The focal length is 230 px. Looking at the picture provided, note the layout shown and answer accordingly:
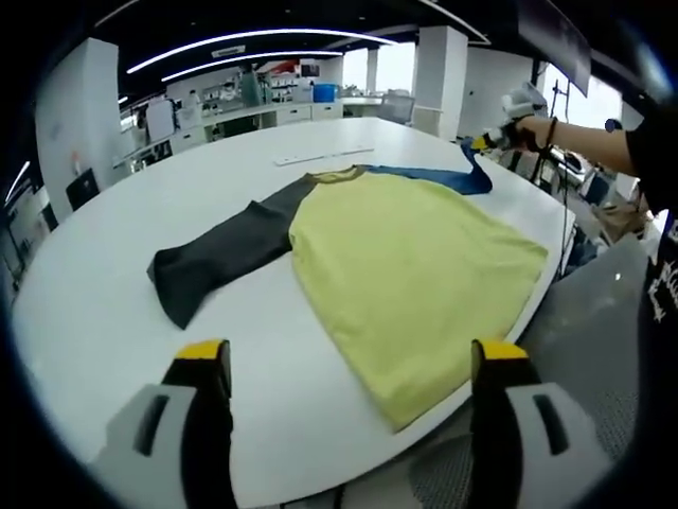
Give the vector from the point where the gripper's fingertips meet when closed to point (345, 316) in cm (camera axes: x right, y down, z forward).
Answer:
(0.0, 1.6, 8.7)

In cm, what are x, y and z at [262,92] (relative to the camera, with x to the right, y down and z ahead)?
(-219.9, -397.2, 437.6)

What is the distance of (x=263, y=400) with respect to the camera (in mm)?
145

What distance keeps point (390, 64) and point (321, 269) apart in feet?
21.431

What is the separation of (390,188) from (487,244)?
8.24 inches

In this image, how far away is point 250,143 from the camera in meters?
0.733

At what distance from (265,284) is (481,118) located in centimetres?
557.0

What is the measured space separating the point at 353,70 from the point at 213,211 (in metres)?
7.227

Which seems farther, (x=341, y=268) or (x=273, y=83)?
(x=273, y=83)

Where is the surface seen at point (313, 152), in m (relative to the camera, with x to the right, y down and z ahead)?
(-0.103, -0.281, 0.605)

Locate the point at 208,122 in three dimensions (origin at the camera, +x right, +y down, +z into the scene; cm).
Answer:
(-146.1, -131.3, 171.4)

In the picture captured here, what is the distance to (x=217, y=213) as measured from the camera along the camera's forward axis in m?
0.355

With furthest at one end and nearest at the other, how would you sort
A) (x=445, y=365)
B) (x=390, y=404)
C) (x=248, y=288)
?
(x=248, y=288), (x=445, y=365), (x=390, y=404)

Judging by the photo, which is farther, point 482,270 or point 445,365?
point 482,270

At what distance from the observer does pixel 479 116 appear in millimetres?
3781

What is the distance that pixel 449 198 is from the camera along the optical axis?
1.299 ft

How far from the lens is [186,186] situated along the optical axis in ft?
1.524

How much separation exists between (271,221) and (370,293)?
0.191 meters

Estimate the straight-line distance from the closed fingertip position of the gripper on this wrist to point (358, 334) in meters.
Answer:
0.079

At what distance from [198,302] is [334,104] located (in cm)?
267.9

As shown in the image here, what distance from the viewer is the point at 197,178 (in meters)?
0.493

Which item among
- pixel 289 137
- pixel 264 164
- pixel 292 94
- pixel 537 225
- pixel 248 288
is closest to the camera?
pixel 248 288

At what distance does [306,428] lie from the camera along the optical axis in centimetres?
13.1

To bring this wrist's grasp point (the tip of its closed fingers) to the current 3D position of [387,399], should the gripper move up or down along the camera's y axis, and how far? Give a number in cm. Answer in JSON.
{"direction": "down", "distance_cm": 7.2}

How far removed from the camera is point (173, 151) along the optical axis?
155.5cm

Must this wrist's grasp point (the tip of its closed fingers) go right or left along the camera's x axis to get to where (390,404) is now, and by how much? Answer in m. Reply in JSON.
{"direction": "right", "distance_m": 0.036}

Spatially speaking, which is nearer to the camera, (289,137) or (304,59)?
(289,137)
